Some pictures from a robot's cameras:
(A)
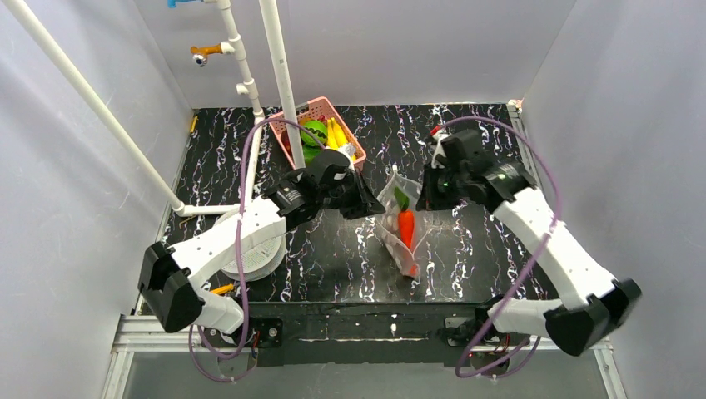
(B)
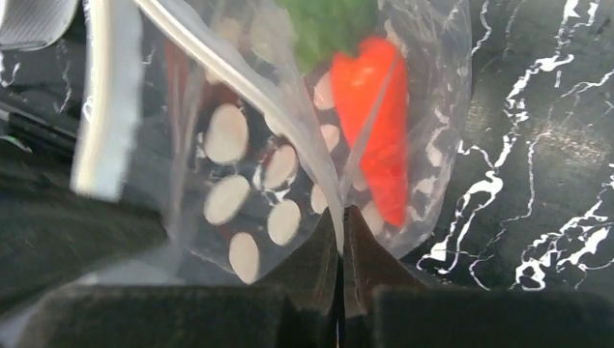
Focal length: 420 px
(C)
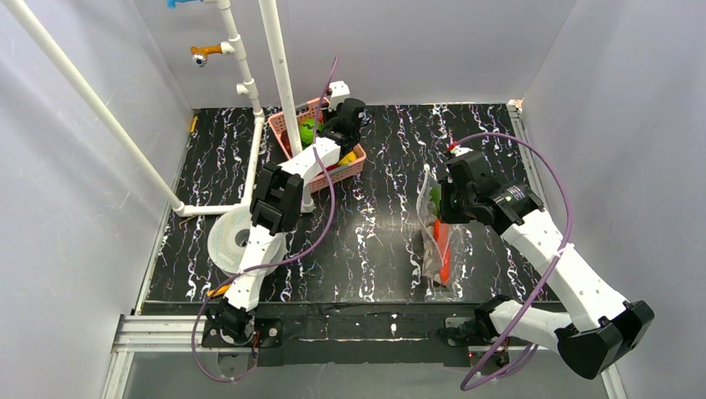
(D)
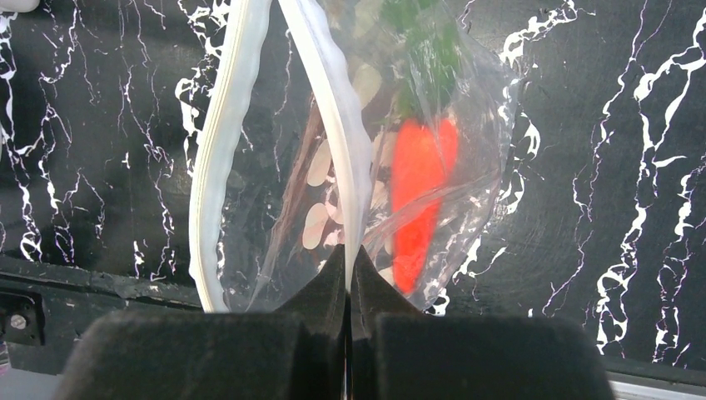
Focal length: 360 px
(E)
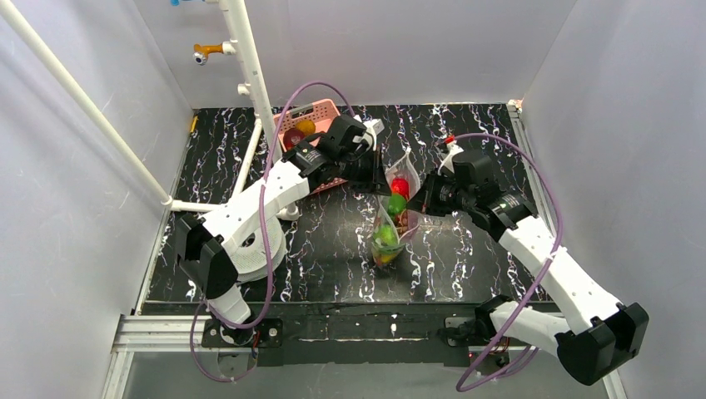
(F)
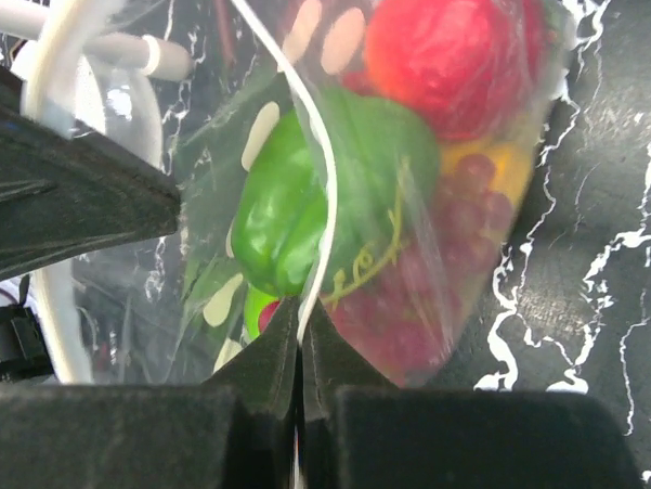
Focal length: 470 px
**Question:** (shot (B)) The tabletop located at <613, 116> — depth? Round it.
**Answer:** Relative to the camera, the tabletop located at <613, 116> sits at a depth of 26 centimeters.

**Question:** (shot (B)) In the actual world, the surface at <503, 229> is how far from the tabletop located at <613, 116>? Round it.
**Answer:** The segment joining the surface at <503, 229> and the tabletop located at <613, 116> has a length of 12 centimeters.

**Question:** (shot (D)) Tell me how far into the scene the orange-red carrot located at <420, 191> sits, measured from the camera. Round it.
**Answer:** The scene depth at the orange-red carrot located at <420, 191> is 32 centimeters.

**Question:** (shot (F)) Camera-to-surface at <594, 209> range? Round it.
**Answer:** Along the camera's viewing axis, the surface at <594, 209> is 28 centimeters out.

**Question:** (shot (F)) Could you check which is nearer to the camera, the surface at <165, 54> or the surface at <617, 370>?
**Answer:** In the comparison between the surface at <165, 54> and the surface at <617, 370>, the closer to the camera is the surface at <617, 370>.

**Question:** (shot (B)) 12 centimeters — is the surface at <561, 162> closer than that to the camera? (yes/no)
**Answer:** No.

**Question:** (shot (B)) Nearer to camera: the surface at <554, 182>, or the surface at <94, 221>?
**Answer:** In the comparison between the surface at <554, 182> and the surface at <94, 221>, the closer to the camera is the surface at <94, 221>.

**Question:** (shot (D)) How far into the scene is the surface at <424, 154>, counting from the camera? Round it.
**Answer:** The surface at <424, 154> is at a depth of 31 centimeters.

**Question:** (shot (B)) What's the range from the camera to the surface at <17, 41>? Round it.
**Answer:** Measured from the camera, the surface at <17, 41> is 42 centimeters away.

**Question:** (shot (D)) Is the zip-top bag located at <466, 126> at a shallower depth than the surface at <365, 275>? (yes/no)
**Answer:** No.

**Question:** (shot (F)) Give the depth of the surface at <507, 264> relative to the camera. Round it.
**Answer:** From where the picture was taken, the surface at <507, 264> is about 31 centimeters away.

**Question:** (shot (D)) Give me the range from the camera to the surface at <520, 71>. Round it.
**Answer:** Along the camera's viewing axis, the surface at <520, 71> is 29 centimeters out.

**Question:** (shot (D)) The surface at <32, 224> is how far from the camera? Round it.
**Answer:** The surface at <32, 224> lies at roughly 40 centimeters from the camera.

